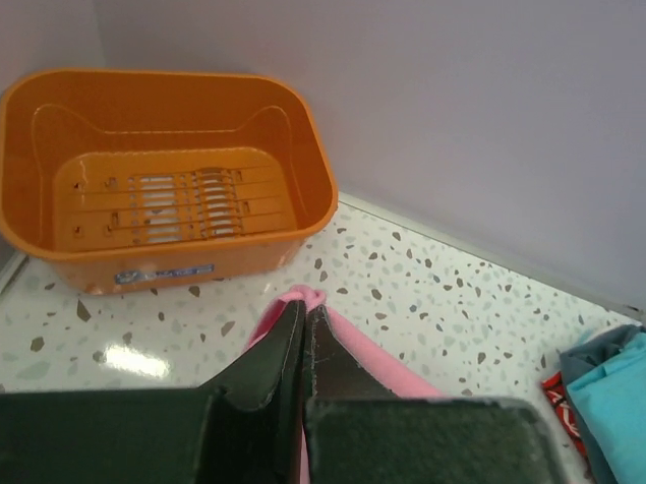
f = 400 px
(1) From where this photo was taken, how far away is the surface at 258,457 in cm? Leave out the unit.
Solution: 5.5
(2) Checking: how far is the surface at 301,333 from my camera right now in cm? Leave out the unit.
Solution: 10.9
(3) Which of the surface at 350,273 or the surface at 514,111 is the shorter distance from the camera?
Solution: surface at 514,111
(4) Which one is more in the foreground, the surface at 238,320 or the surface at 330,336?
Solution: surface at 330,336
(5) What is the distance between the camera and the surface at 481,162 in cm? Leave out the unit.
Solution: 62.1
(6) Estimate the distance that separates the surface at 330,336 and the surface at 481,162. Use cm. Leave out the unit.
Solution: 59.2
